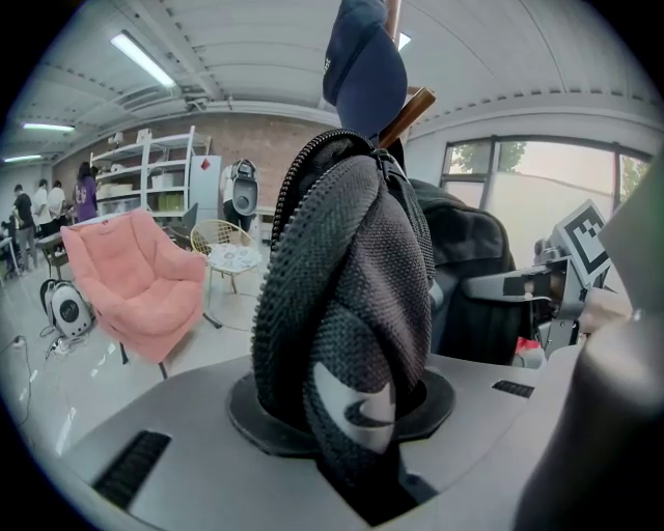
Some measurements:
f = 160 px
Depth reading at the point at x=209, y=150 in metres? 2.0 m
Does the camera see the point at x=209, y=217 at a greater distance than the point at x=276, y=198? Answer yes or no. No
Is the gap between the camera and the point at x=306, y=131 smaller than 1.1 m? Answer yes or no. No
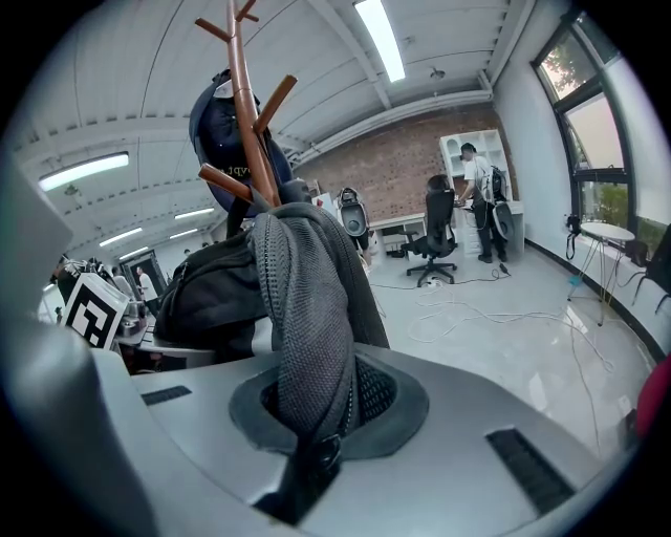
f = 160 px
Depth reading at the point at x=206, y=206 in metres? 4.0 m
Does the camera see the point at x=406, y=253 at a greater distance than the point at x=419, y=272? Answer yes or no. Yes
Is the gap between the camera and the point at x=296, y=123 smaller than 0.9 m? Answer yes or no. No
